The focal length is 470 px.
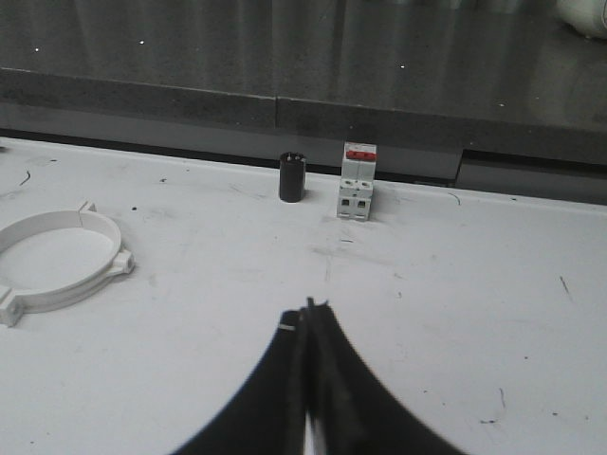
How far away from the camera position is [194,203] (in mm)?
526

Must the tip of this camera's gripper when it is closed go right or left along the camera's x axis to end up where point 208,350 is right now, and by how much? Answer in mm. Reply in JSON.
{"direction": "left", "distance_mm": 74}

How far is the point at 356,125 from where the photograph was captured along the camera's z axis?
21.43 inches

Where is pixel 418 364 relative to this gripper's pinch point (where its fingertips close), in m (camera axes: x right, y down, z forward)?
(0.088, 0.082, 0.245)

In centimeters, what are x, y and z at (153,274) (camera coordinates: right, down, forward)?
(-13.5, 5.3, 42.9)

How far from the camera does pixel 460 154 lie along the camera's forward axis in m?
0.557

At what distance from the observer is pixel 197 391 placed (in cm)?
33.3

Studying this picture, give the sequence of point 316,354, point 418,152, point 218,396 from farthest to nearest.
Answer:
point 418,152, point 218,396, point 316,354

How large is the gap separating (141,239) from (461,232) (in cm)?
33.5

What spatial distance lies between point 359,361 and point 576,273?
45.2cm

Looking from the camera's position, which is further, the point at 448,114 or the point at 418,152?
the point at 418,152

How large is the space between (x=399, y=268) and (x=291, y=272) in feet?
0.344

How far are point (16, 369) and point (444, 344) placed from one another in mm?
323

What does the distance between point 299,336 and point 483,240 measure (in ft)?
1.457

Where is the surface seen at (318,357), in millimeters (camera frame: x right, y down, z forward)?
(3, 27, 88)

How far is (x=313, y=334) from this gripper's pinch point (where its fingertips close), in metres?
0.021

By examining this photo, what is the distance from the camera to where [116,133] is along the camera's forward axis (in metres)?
0.609

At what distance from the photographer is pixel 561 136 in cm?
51.2

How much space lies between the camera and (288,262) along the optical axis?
452 millimetres

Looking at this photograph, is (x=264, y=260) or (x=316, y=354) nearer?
(x=316, y=354)

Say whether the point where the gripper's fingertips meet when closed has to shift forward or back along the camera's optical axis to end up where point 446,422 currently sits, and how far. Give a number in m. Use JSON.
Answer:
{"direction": "forward", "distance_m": 0.207}

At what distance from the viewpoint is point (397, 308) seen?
409 millimetres

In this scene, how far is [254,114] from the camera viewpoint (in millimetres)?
553

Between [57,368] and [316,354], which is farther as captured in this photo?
[57,368]

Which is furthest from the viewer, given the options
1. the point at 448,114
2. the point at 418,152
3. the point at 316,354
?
the point at 418,152

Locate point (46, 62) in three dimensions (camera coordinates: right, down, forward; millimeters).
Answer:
(-322, -196, 599)
